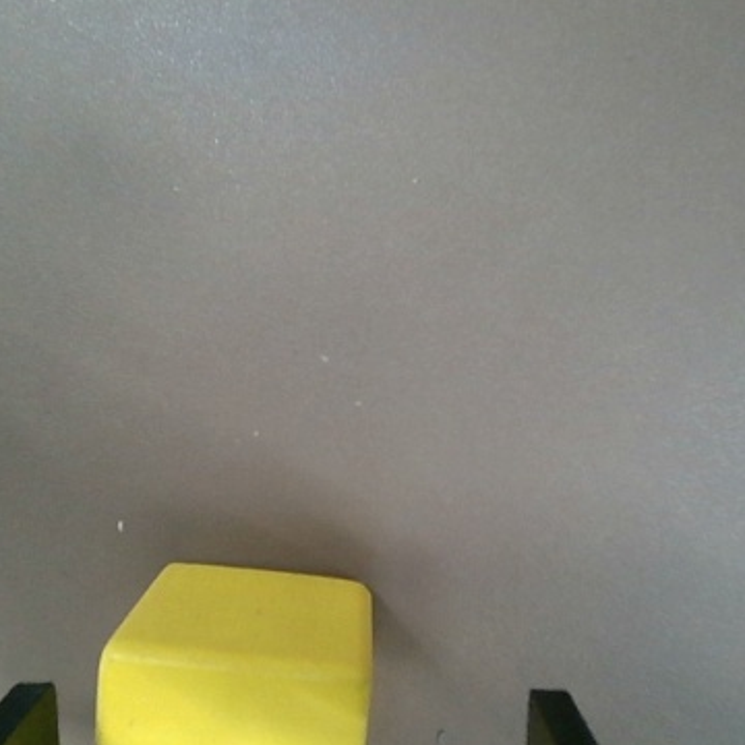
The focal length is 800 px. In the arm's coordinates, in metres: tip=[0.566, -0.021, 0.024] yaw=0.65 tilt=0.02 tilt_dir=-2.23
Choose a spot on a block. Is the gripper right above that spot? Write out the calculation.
Block: pixel (232, 735)
Where the gripper would land: (300, 708)
Offset right in the image: about -0.010 m
Offset up in the image: about 0.009 m (measured parallel to the ground, though from here the point appears below the landing spot)
Image right, in the arm's axes = (cos(yaw), sin(yaw)) = (cos(0.65), sin(0.65)) = (0.796, 0.605)
Image up, in the arm's axes = (-sin(yaw), cos(yaw)) = (-0.605, 0.796)
Move = offset right * image right + offset up * image up = -0.010 * (0.796, 0.605) + 0.009 * (-0.605, 0.796) = (-0.013, 0.001) m
Goal = tip + move = (0.566, -0.021) + (-0.013, 0.001) = (0.553, -0.020) m
Distance to move = sqrt((-0.013)^2 + 0.001^2) = 0.013 m
Lined up (within 0.02 m)? 0.013 < 0.02, so yes
